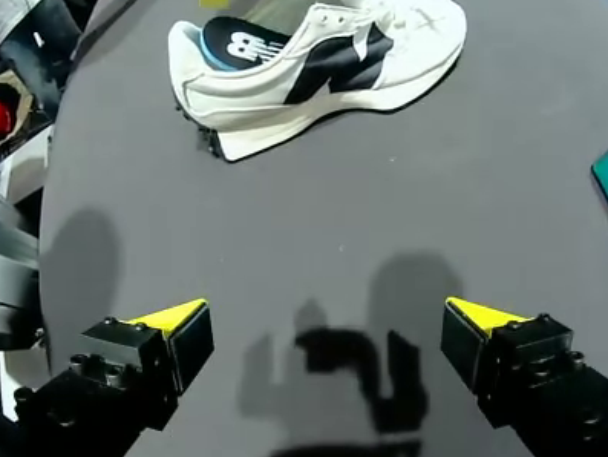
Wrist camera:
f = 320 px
<question>what is distance between the sneaker at column 336, row 66 and point column 62, row 221
Give it in cm. Round it.</question>
<answer>35cm</answer>
<question>what is distance between point column 594, row 284 and point column 510, row 299
Give it in cm. Round it.</question>
<answer>9cm</answer>
<question>what is distance between point column 281, row 448 and point column 375, row 5
Give it in cm. Round it.</question>
<answer>35cm</answer>
<question>what is distance between point column 466, row 209 and point column 529, row 361
Give it in cm. Round it.</question>
<answer>20cm</answer>
<question>Estimate depth: the sneaker at column 336, row 66. Give it in cm. Round it.</question>
<answer>23cm</answer>
